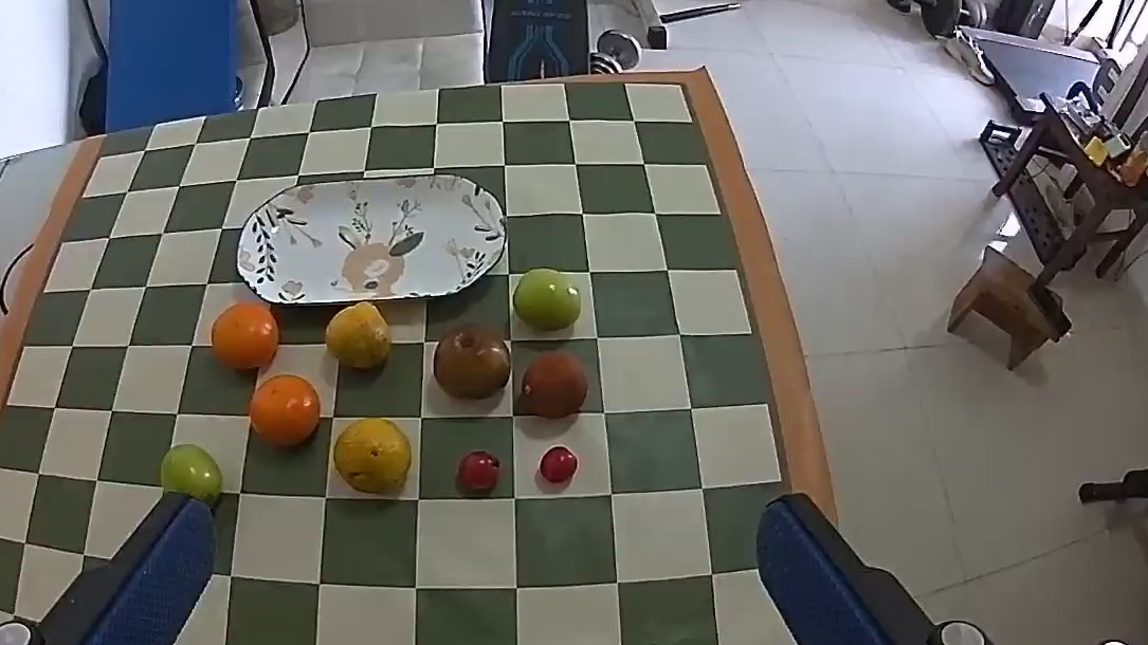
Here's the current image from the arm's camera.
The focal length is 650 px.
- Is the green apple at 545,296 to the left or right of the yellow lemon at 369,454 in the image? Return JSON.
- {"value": "right"}
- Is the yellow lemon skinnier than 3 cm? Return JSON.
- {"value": false}
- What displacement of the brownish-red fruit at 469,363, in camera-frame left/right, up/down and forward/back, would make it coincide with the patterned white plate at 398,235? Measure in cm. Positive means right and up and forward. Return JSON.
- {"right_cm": -7.4, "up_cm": 11.8, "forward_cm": 12.6}
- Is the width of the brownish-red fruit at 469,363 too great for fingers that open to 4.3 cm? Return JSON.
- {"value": true}
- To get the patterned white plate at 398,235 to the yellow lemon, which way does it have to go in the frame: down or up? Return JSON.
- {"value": "down"}
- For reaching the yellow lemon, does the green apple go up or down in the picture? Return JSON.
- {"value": "down"}
